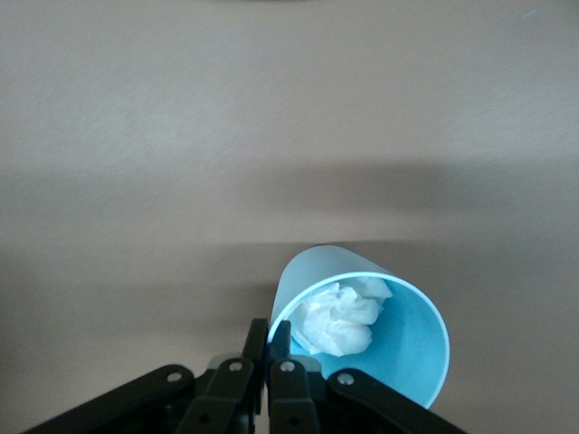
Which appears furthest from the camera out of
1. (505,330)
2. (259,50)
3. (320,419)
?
(505,330)

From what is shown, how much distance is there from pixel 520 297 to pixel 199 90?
0.805 feet

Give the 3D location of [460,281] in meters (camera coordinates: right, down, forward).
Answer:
(0.111, 0.040, 0.230)

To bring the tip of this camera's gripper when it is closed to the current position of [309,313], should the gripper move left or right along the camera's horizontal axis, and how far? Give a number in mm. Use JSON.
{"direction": "right", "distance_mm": 20}

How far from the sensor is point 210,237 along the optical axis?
0.226 meters

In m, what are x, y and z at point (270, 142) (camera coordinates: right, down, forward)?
(-0.014, -0.048, 0.216)

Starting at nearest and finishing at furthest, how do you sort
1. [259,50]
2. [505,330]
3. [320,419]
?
[320,419], [259,50], [505,330]

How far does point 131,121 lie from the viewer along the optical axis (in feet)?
0.703

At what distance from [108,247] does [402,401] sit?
202mm

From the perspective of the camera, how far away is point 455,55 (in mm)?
205

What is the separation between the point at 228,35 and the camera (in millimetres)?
205

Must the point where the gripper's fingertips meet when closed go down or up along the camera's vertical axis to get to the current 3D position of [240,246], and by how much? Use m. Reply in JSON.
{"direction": "up", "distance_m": 0.046}

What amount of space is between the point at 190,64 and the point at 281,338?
0.544ft

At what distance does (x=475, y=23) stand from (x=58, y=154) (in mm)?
264

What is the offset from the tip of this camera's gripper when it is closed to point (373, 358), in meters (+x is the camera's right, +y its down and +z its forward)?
(0.055, 0.013, 0.027)

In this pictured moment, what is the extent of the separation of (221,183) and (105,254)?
9.1cm

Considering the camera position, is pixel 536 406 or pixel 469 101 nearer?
pixel 469 101

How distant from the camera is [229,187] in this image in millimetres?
221

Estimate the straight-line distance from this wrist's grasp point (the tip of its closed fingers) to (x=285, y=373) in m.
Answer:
0.051

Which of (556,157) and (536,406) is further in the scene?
(536,406)

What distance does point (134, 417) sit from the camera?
0.313 feet

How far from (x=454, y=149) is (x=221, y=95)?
5.76 inches

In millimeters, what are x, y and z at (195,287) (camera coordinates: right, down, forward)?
(-64, 44, 233)

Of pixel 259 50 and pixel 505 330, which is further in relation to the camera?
pixel 505 330

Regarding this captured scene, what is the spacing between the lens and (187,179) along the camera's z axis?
22.0cm

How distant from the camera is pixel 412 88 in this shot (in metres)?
0.209

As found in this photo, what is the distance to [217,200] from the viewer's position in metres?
0.222
